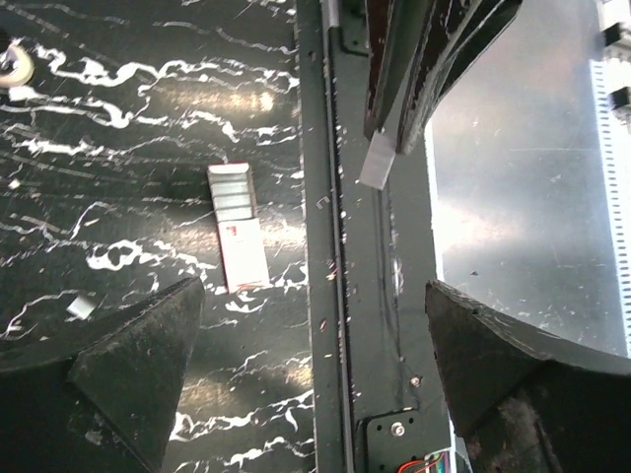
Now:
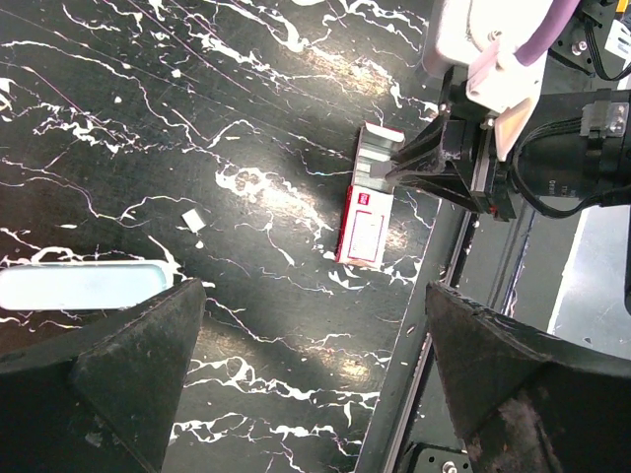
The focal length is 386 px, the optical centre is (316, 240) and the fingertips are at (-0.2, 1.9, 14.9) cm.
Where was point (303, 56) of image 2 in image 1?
[132, 128]
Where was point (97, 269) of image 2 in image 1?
out of view
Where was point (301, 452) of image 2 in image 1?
[262, 471]
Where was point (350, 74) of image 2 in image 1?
[181, 129]
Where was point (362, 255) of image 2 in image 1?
[250, 279]
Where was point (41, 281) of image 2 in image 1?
out of view
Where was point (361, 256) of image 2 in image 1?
[249, 280]
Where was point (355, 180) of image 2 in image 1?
[219, 218]
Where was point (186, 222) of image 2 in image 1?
[74, 312]
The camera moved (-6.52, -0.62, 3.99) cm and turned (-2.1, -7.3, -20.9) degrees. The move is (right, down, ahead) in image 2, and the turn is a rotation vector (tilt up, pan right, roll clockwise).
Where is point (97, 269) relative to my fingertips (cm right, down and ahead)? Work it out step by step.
Same point in image 1: out of view, so can't triangulate
Estimated depth ≈ 25.0 cm
Right of the camera ≈ -14.4 cm
Down from the camera ≈ 1.9 cm
From the fingertips = (right, down, depth) - fingertips = (-14.4, 1.9, 25.0) - (-0.2, 1.9, 14.9) = (-14.2, 0.0, 10.1) cm
Is that point where the fingertips would close? no
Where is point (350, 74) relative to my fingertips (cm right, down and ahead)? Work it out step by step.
Same point in image 1: (181, 129)
Lens distortion: small
Corrected for the turn = (181, 129) rotated by (2.1, 7.3, 20.9) degrees = (281, 86)
Disparity in x = 281 - 350 = -69 px
Pixels from centre = 281 - 316 = -35 px
Depth = (focal length · move right - pixels from centre · move ahead) / disparity = (386 · (-6.52) - (-35) · 3.99) / (-69) = (-2516.72 - (-139.65)) / (-69) = -2377.07 / (-69) = 34.5 cm
Right of the camera = (x - centre x) · depth / focal length = (350 - 316) · 34.5 / 386 = 3.0 cm
Down from the camera = (y - centre y) · depth / focal length = (74 - 240) · 34.5 / 386 = -14.8 cm
From the fingertips = (right, down, depth) - fingertips = (3.0, -14.8, 34.5) - (-0.2, 1.9, 14.9) = (3.2, -16.7, 19.6) cm
Is that point where the fingertips would close? no
